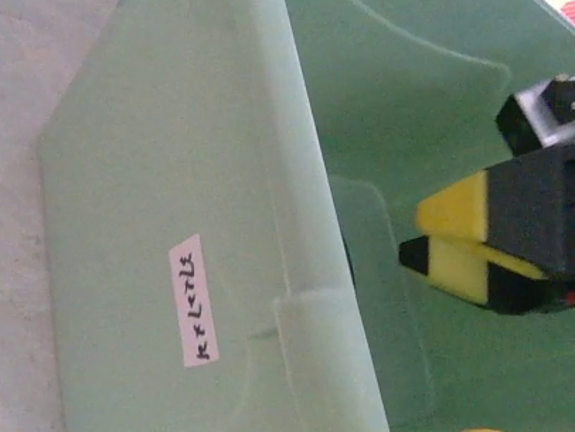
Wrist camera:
the spot at pixel (106, 155) or the spot at pixel (354, 87) nearer to camera the spot at pixel (106, 155)
What's the camera depth reading for the spot at pixel (237, 252)? Round it. Say it as you would aloud. fourteen centimetres
Could you estimate how much farther the spot at pixel (87, 271) is from the camera than the spot at pixel (136, 75)? Round it. Say it as you would aloud. three centimetres
